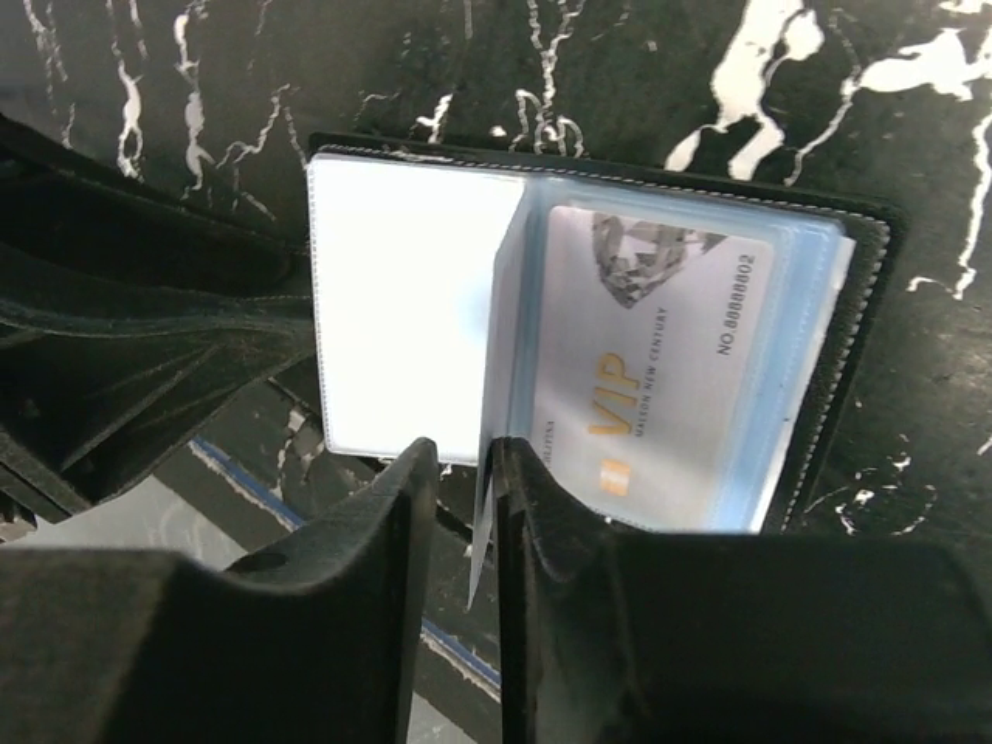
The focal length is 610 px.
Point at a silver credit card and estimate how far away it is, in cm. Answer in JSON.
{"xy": [648, 303], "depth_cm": 14.9}
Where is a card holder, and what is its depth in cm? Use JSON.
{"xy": [662, 236], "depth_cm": 14.1}
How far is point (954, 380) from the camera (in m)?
0.137
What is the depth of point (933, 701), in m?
0.029
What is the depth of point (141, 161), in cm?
23.7
